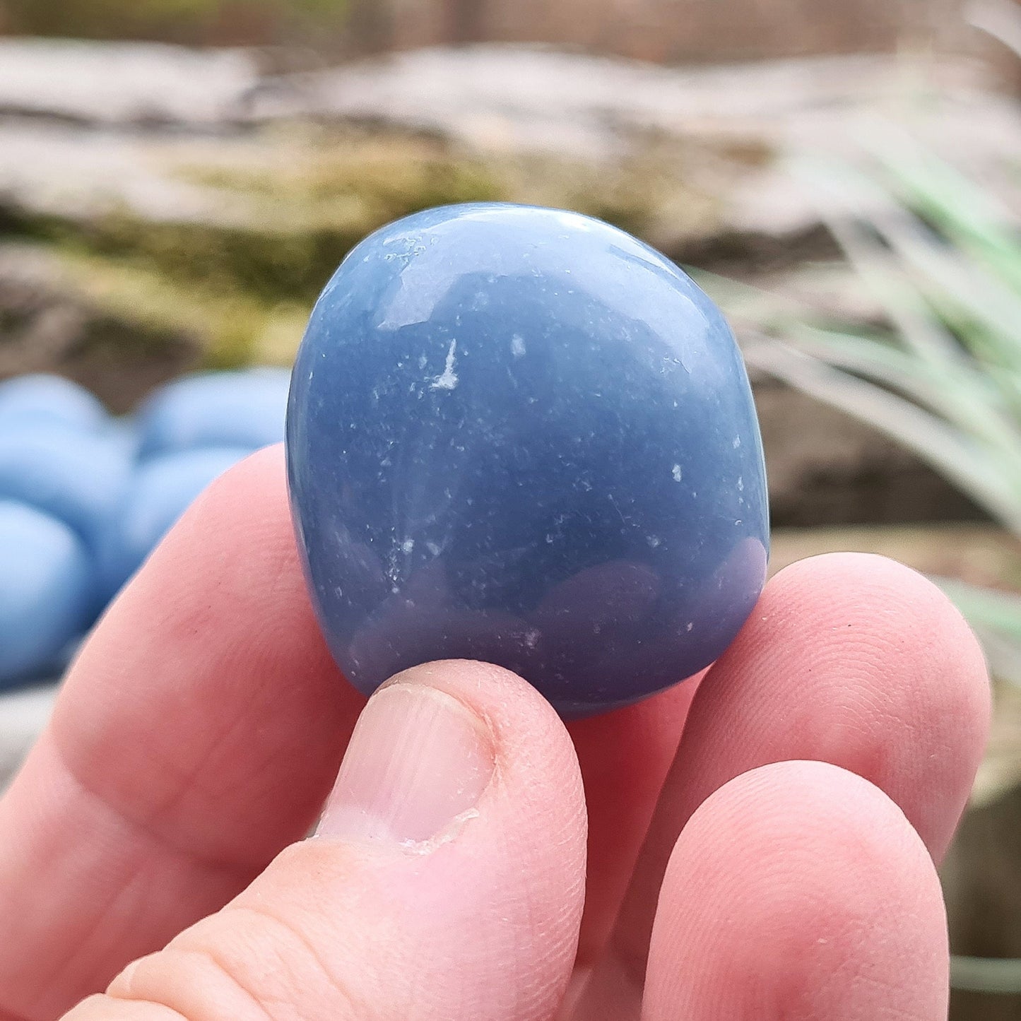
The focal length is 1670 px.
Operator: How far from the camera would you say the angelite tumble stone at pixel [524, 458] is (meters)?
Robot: The angelite tumble stone at pixel [524, 458] sits about 0.103 meters away.
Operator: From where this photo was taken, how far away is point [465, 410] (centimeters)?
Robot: 10.3 centimeters.
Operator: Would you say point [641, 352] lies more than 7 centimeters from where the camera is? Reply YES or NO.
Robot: YES
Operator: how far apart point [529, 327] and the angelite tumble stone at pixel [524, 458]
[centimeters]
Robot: About 0.8 centimeters apart.
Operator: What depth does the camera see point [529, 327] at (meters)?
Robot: It's 0.104 meters away.
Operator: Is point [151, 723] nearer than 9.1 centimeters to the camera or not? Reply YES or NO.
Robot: NO
